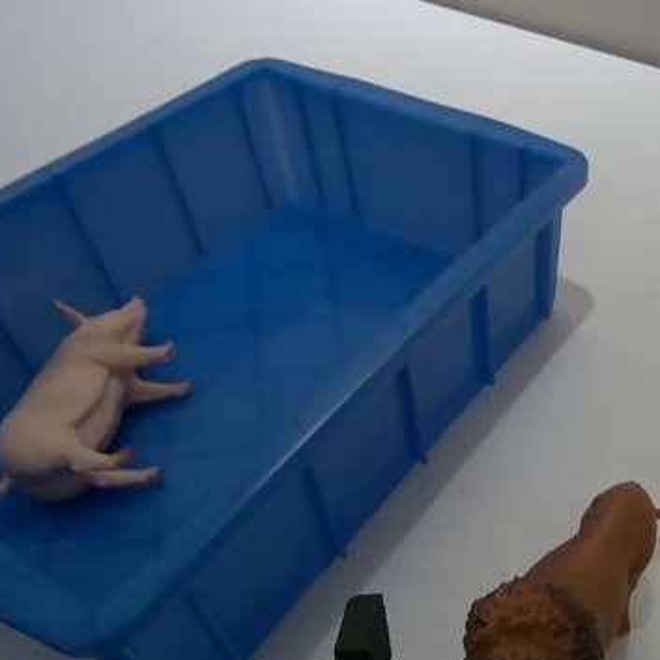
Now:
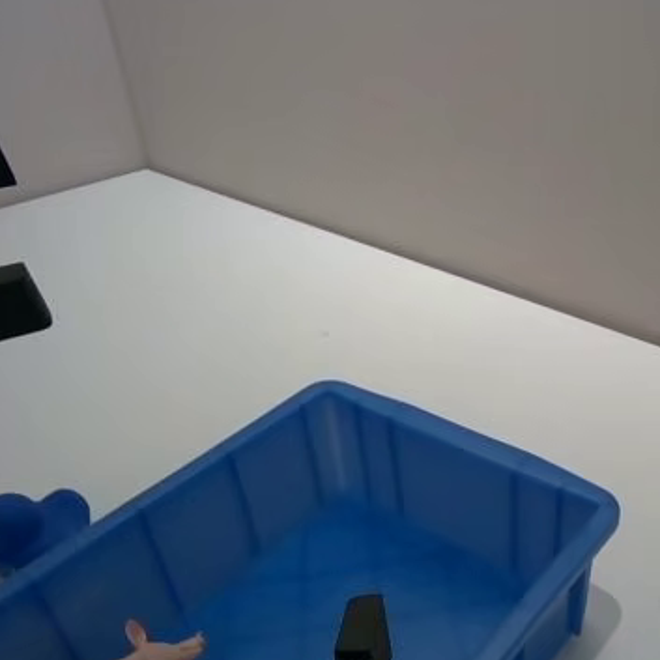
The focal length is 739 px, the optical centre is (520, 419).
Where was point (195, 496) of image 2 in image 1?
[119, 170]
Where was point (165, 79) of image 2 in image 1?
out of view
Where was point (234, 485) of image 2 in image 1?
[164, 165]
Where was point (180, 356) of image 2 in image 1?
[101, 79]
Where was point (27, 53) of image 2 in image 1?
out of view
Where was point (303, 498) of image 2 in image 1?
[247, 198]
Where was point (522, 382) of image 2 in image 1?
[485, 96]
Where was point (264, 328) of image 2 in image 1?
[195, 50]
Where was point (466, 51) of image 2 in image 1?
out of view
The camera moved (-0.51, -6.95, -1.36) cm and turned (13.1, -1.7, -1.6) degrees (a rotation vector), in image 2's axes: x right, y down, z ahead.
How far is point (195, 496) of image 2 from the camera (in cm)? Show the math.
In image 1: (119, 170)
Lens distortion: small
With the camera's turn undone = (119, 170) rotated by (-13.1, 1.7, 1.6) degrees = (170, 340)
Parallax in y = 340 - 496 = -156 px
Pixels from centre = 340 - 419 = -79 px
Depth = (focal length * move down - pixels from centre * move ahead) / parallax = (739 * (-6.95) - (-79) * (-1.36)) / (-156) = (-5136.05 - 107.44) / (-156) = -5243.49 / (-156) = 33.6 cm
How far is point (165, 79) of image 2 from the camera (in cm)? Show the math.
In image 1: out of view, so can't triangulate
Estimated depth ~ 76.8 cm
